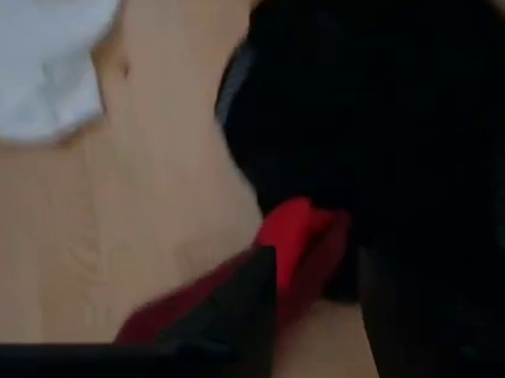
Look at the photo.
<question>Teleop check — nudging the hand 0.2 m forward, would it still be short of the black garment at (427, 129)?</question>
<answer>No</answer>
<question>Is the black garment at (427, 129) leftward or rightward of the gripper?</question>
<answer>right</answer>
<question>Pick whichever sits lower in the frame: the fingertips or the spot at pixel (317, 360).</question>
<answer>The spot at pixel (317, 360)</answer>
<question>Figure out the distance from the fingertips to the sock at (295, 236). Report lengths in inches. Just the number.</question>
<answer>3.2</answer>
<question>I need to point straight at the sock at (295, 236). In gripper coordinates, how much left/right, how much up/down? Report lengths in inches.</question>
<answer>left: 0.1 / down: 1.2</answer>
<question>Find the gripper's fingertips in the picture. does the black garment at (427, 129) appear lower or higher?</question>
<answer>Higher</answer>
